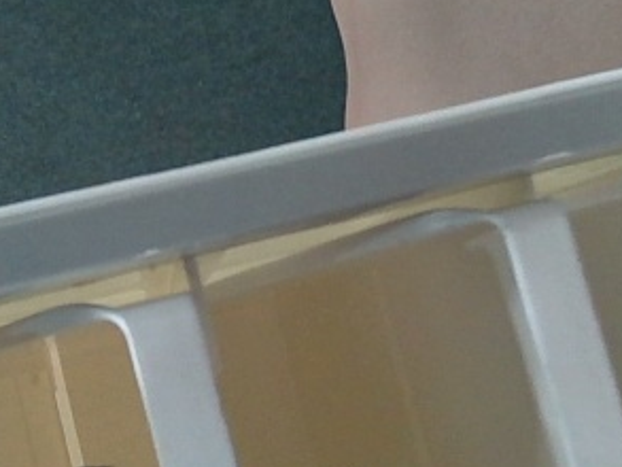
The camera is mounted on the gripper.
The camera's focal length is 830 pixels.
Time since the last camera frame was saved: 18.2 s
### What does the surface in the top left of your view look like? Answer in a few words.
Dark green and carpet-like

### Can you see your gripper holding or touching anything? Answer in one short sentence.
No, I can't see my gripper's fingers or anything held in them.

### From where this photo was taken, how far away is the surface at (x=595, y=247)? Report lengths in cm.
15.3 centimeters

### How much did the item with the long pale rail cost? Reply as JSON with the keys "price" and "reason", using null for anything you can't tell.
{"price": null, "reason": "The price can't be told from the photo."}

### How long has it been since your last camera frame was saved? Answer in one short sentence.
It has been 18.2 s since the last camera frame was saved.

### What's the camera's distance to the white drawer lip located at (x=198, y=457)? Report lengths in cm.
12.9 centimeters

